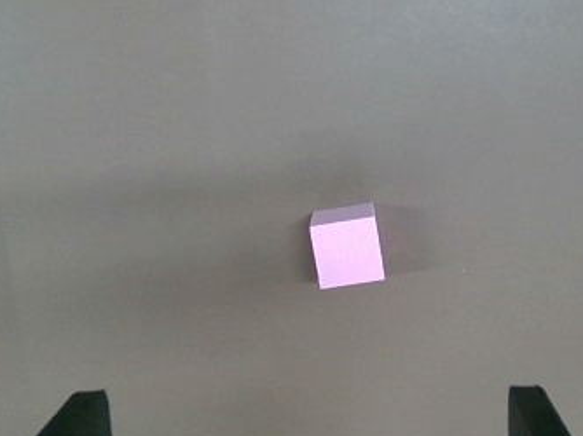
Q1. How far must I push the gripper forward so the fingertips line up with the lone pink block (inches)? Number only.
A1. 17.4

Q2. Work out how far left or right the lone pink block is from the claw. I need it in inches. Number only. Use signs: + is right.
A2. +0.3

